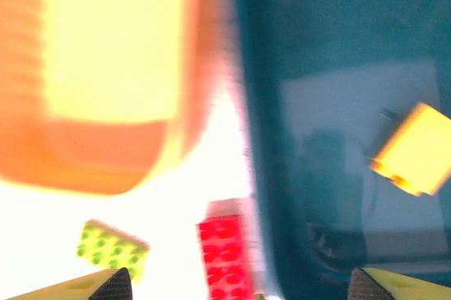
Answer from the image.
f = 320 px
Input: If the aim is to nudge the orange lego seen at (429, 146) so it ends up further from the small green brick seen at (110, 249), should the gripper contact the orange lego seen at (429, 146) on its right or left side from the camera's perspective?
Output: left
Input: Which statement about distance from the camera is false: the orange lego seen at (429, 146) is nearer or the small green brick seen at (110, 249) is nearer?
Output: the small green brick is nearer
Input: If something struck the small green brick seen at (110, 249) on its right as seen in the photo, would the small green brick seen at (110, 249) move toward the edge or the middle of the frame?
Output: the edge
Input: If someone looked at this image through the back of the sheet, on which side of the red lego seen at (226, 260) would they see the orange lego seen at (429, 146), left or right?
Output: left
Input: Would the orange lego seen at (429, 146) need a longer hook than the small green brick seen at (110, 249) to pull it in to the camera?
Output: no
